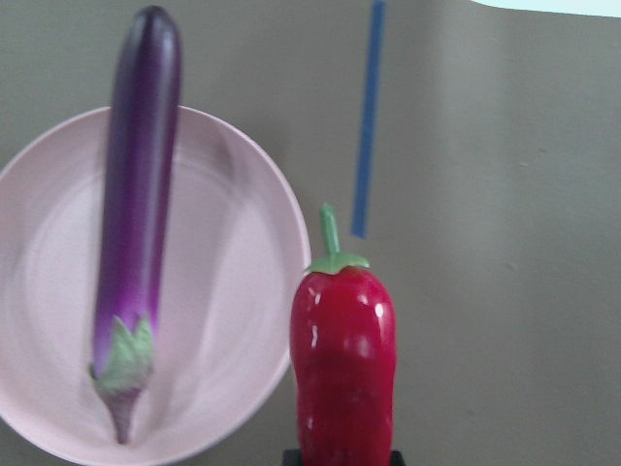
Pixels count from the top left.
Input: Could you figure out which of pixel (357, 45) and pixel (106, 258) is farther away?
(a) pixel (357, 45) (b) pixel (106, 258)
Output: (a) pixel (357, 45)
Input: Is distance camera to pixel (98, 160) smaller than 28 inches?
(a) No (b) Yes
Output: (b) Yes
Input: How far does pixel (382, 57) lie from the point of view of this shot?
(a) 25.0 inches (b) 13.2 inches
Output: (b) 13.2 inches
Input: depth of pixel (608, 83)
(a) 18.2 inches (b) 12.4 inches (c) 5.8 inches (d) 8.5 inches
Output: (b) 12.4 inches
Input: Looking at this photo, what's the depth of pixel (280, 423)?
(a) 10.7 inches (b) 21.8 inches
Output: (a) 10.7 inches
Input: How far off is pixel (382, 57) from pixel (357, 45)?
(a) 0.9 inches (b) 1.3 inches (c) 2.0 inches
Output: (a) 0.9 inches
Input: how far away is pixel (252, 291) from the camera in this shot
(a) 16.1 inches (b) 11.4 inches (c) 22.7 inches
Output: (b) 11.4 inches
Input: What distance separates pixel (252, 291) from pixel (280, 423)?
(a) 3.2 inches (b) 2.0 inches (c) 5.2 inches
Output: (a) 3.2 inches
